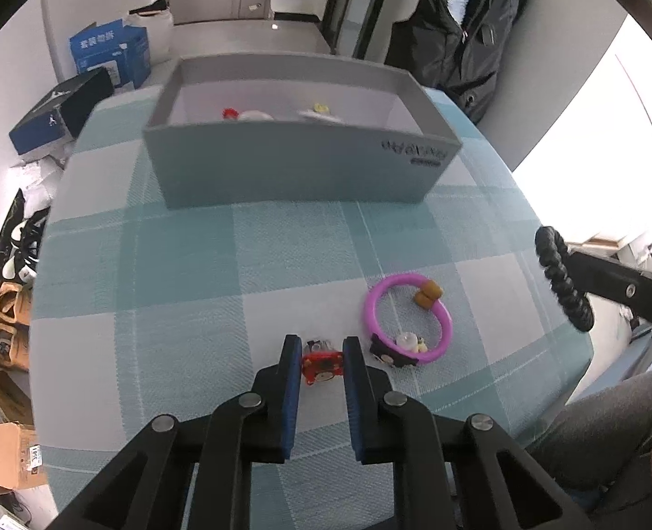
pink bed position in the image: not in view
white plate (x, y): not in frame
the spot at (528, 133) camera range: 14 inches
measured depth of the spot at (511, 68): 14 inches
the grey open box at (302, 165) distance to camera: 6 inches
